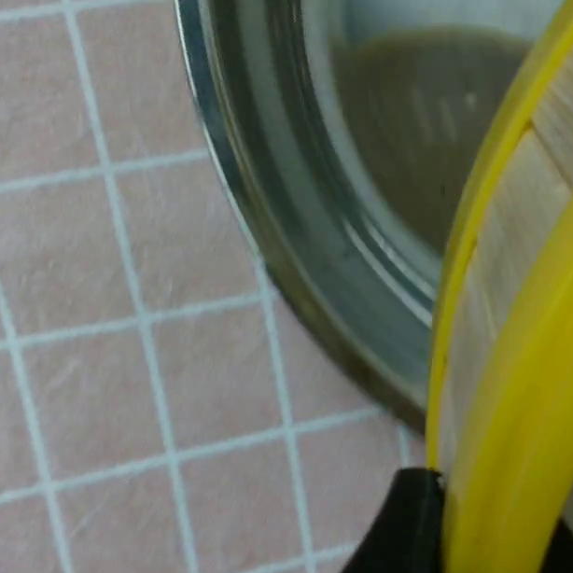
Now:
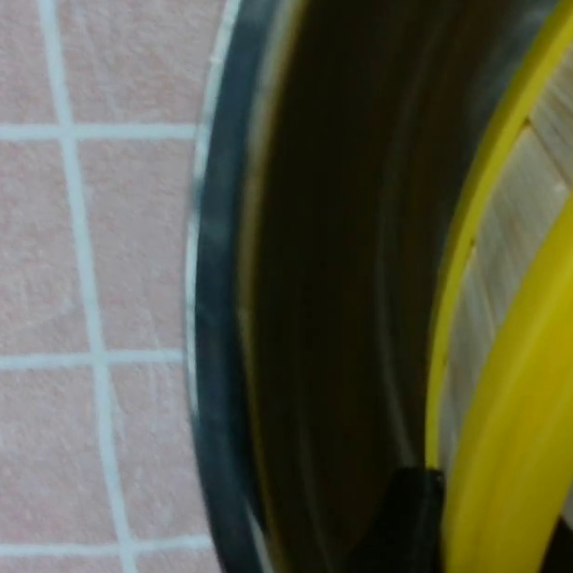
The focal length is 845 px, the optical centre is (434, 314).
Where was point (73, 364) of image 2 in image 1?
[91, 174]
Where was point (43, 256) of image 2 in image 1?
[61, 98]
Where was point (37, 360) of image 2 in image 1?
[66, 175]
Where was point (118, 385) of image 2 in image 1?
[126, 189]
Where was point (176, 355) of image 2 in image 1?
[163, 162]
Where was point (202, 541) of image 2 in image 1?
[202, 304]
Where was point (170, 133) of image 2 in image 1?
[137, 3]
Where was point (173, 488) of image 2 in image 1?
[175, 264]
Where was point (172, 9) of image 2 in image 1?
out of view
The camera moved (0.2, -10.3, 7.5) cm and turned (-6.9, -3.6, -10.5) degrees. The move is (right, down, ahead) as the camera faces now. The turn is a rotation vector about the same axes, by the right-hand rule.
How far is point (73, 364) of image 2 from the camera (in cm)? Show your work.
Match in image 1: (91, 174)
Lens distortion: small
With the camera's turn undone = (91, 174) rotated by (6.9, 3.6, 10.5) degrees = (182, 15)
Disparity in y = 15 − 364 = -349 px
Pixels from centre = 15 − 314 = -299 px
Depth = (focal length × move down − pixels from centre × move ahead) ÷ disparity = (845 × (-10.3) − (-299) × 7.5) ÷ (-349) = (-8703.5 − (-2242.5)) ÷ (-349) = -6461 ÷ (-349) = 18.5 cm
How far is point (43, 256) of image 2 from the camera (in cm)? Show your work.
Match in image 1: (61, 98)
Lens distortion: small
With the camera's turn undone = (61, 98) rotated by (6.9, 3.6, 10.5) degrees = (163, -69)
Disparity in y = -69 − 256 = -325 px
Pixels from centre = -69 − 314 = -383 px
Depth = (focal length × move down − pixels from centre × move ahead) ÷ disparity = (845 × (-10.3) − (-383) × 7.5) ÷ (-325) = (-8703.5 − (-2872.5)) ÷ (-325) = -5831 ÷ (-325) = 17.9 cm
